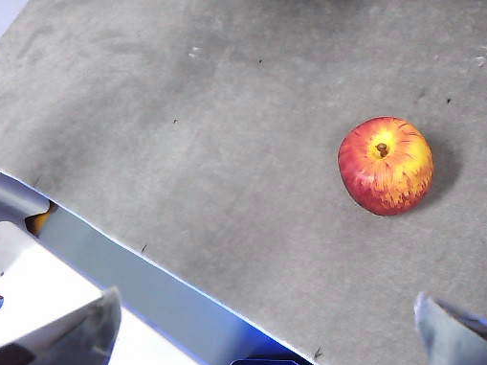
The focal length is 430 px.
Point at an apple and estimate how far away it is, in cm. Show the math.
Location: (386, 165)
Endpoints: (365, 122), (409, 209)
Span in the image = sqrt((409 - 365)^2 + (209 - 122)^2) = 97 px
Actual span ≈ 7.6 cm
Distance from the camera = focal length * actual span / span in the image = 430 * 7.6 / 97 = 33.7 cm
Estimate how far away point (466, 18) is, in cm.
40.7
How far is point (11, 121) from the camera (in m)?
0.638
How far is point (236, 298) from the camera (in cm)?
39.3
